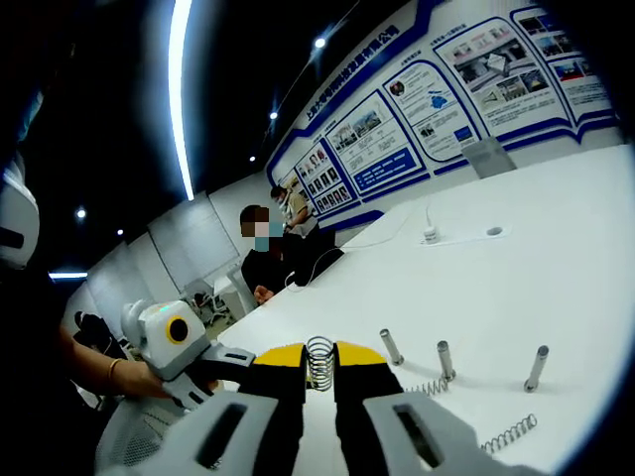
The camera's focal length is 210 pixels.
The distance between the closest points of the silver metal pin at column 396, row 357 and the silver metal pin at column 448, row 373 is 6.7 centimeters.
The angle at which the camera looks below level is 7°.
